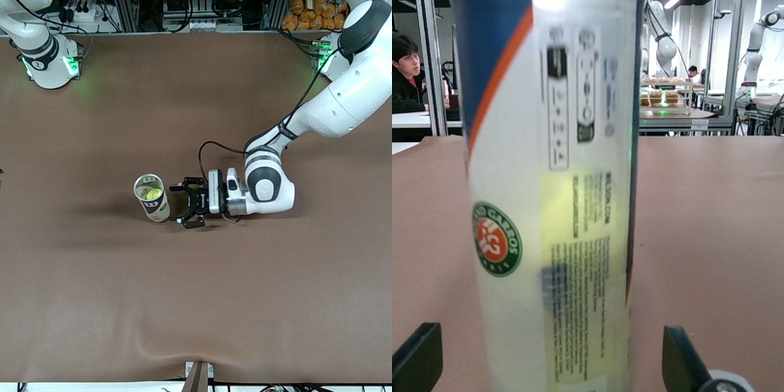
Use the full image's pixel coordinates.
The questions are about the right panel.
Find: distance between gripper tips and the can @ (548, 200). About 7.1 cm
